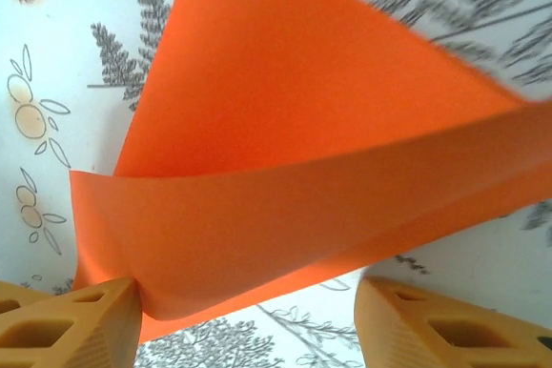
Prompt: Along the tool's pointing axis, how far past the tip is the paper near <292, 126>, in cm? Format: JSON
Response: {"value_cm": 0.7}

